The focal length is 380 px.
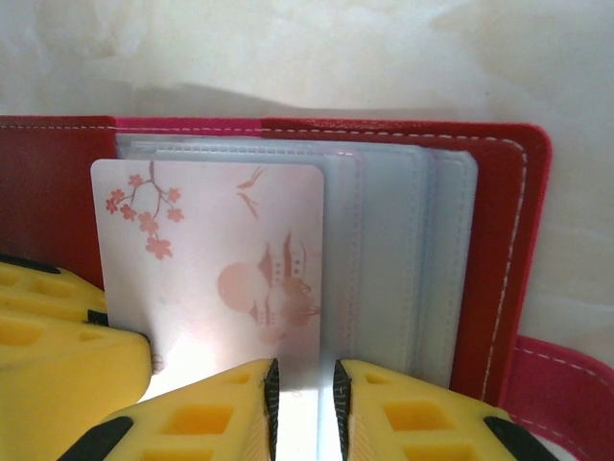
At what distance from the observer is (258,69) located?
3.43 inches

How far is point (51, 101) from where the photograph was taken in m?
0.125

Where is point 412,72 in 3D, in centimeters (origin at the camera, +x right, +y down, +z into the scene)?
(2.0, -3.1, 7.2)

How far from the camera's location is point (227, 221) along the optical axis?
0.086 metres

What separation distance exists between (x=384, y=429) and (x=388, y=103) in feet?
0.197

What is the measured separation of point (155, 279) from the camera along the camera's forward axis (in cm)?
9.5

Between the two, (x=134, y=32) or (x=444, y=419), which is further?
(x=134, y=32)

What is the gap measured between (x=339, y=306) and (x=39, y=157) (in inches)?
3.93

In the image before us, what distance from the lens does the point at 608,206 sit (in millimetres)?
64

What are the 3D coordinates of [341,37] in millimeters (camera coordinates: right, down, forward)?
(7, -40, 77)

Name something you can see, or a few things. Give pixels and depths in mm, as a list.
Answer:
- pale credit card [211, 259]: 89 mm
- red card holder [499, 240]: 71 mm

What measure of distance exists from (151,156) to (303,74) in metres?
0.041

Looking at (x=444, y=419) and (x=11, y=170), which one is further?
(x=11, y=170)

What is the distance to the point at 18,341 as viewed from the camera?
8.0cm

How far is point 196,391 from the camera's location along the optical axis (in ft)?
0.240

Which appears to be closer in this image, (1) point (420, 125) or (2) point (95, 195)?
(1) point (420, 125)

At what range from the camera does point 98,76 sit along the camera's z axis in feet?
0.366

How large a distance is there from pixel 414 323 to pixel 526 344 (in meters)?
0.022
